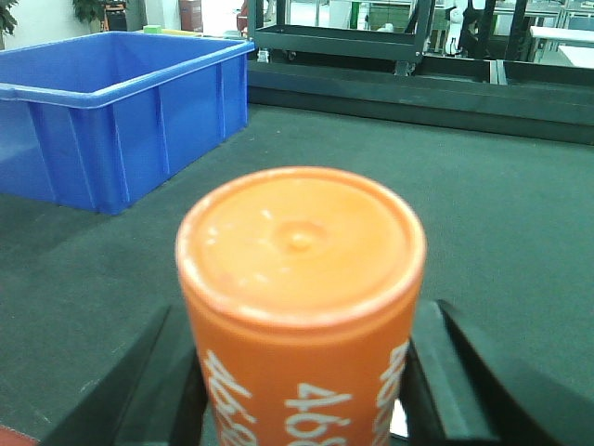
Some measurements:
The point at (190, 147) sits 78 centimetres from the camera.
The distance separating the point at (190, 147) and the point at (220, 165) is roughly 6 centimetres.
In this image, the depth of the point at (220, 165) is roughly 80 centimetres.
In this image, the depth of the point at (166, 275) is roughly 52 centimetres.
